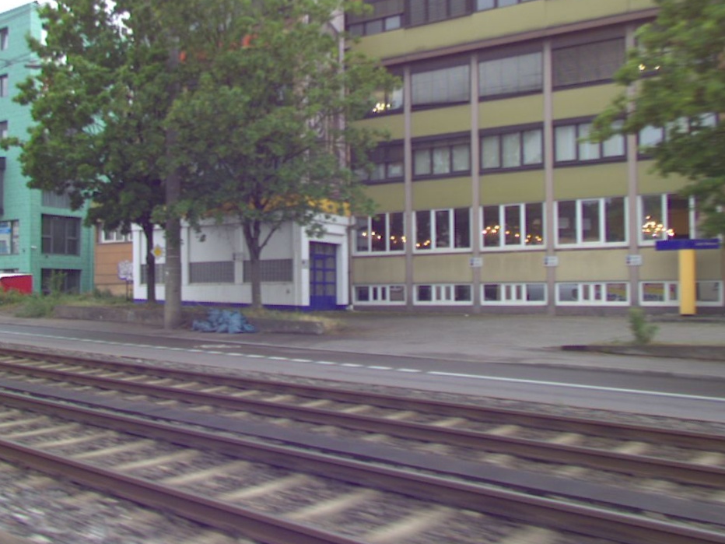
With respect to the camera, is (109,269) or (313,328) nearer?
(313,328)

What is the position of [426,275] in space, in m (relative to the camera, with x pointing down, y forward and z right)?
(0.13, 35.75, 2.81)

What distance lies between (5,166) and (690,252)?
123 feet

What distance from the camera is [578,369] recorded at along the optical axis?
16619mm

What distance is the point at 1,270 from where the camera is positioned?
45.6m

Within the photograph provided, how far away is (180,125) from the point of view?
78.2 feet

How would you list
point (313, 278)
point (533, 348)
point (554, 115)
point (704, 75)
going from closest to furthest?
1. point (704, 75)
2. point (533, 348)
3. point (554, 115)
4. point (313, 278)

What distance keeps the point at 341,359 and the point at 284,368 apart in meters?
3.38

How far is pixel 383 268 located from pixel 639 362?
800 inches

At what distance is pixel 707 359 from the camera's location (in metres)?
17.4

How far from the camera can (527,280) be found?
1327 inches

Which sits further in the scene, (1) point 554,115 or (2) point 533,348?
(1) point 554,115

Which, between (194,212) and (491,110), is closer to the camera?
(194,212)

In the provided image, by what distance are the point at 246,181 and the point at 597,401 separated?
17.0 meters

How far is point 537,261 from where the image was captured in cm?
3358

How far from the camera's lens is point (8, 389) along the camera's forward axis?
413 inches

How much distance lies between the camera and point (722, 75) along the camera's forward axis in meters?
15.7

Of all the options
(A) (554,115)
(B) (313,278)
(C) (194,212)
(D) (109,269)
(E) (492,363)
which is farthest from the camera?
(D) (109,269)

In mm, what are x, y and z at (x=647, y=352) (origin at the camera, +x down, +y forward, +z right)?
(1746, 18257, 6219)

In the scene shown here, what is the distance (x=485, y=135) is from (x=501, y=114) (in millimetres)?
1041

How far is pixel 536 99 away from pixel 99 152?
59.5 feet

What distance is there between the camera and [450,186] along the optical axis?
35277mm

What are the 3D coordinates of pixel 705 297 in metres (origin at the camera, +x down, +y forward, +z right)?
(0.92, 30.99, 12.61)
